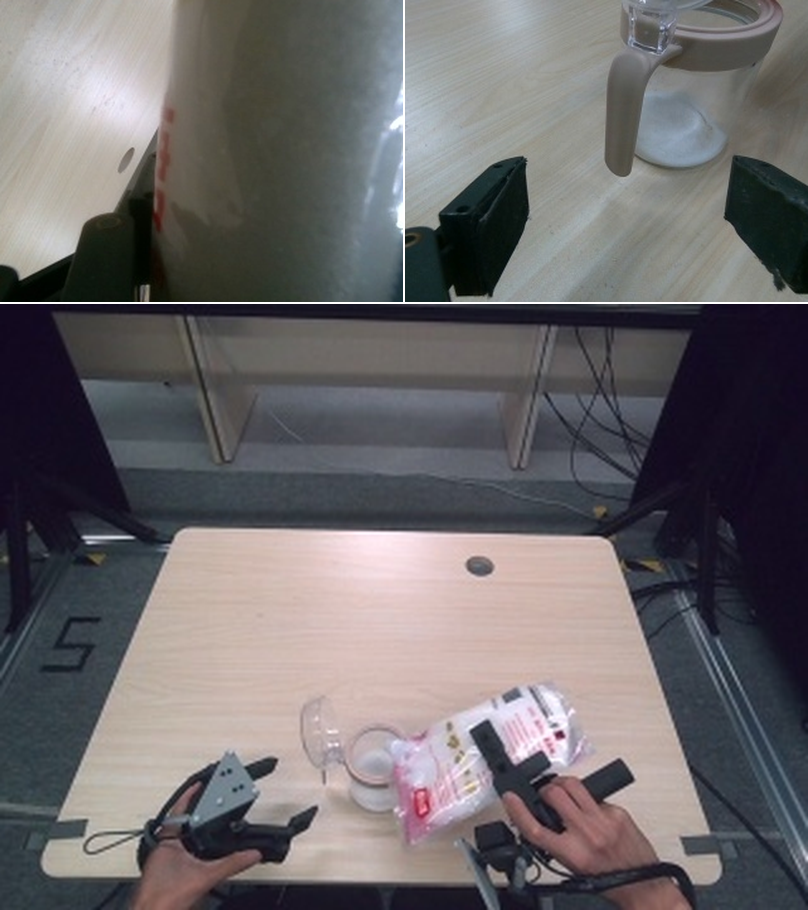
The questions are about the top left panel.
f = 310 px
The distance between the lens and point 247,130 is 0.06 meters.
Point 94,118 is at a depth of 0.36 meters.
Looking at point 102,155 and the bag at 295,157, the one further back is point 102,155.
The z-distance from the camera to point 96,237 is 0.07 meters.
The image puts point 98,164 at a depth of 0.43 meters.
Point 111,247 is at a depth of 0.07 meters.
